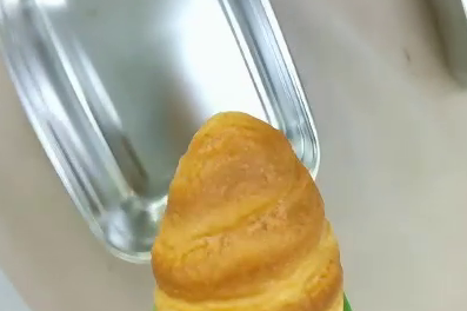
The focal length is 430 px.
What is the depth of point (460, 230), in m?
0.310
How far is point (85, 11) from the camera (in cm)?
22.6
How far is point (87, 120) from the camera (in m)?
0.243
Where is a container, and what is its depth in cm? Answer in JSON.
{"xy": [140, 66], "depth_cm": 24.3}
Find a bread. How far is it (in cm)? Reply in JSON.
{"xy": [247, 284], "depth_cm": 10.1}
